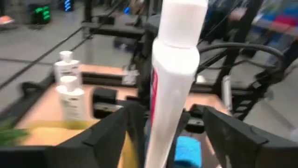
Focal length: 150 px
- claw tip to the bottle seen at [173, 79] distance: 1.1 inches
